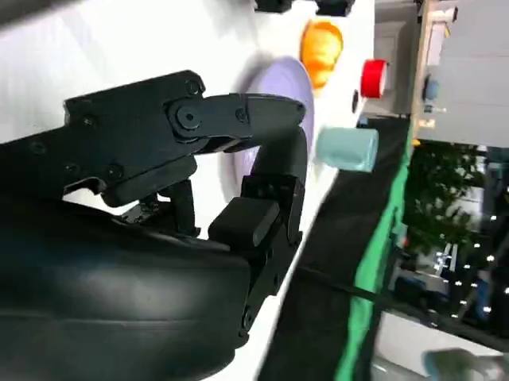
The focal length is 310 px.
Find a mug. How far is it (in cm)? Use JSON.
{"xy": [346, 148], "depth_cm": 54.7}
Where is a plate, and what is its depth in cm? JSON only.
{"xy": [285, 77], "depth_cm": 38.5}
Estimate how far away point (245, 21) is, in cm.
30.8
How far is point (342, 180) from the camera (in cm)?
109.8
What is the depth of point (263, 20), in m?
0.34
